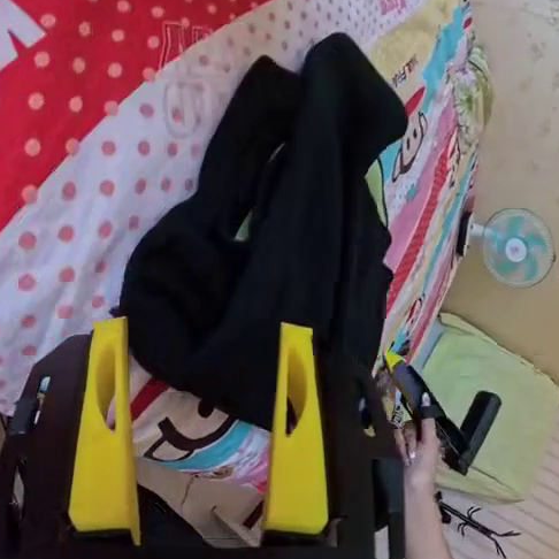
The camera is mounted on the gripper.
> delta depth the point at (491,323) vs the point at (213,194)? Roughly is fine.
approx. 215 centimetres
> Could you estimate how far the point at (74,186) is from the camera? Roughly is fine.
approx. 15 centimetres
> Checking: how far is the point at (32,206) from my camera right now? Roughly is fine.
approx. 13 centimetres
> What's the depth to the point at (33,277)? Roughly is fine.
approx. 14 centimetres
> Could you work out the distance between the point at (32,206) and the point at (213,194)? Roughly is fine.
approx. 12 centimetres
> The point at (129,98) is how far from the camera? Roughly is fine.
approx. 16 centimetres
> Depth estimate for the point at (468,326), please. Roughly is fine.
approx. 248 centimetres
> Any idea how far the point at (74,186) is from the point at (129,98)? Roughly is fine.
approx. 6 centimetres
